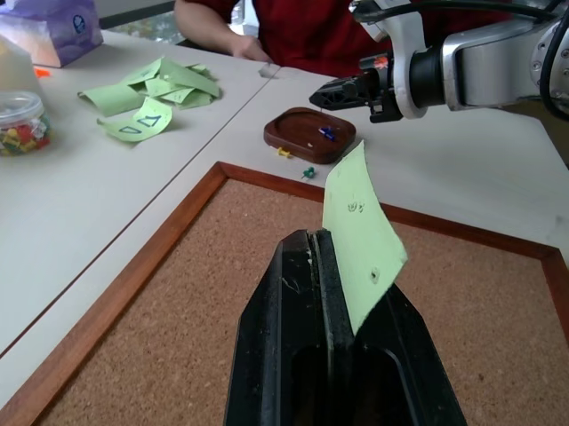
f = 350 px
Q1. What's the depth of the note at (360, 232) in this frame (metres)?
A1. Roughly 0.071 metres

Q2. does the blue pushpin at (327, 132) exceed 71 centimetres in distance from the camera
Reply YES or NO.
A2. NO

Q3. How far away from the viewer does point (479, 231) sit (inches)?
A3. Roughly 11.6 inches

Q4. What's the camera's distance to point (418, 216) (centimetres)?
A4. Roughly 30.2 centimetres

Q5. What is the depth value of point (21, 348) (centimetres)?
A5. Roughly 18.5 centimetres

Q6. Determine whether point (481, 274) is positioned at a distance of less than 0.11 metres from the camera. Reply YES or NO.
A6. NO

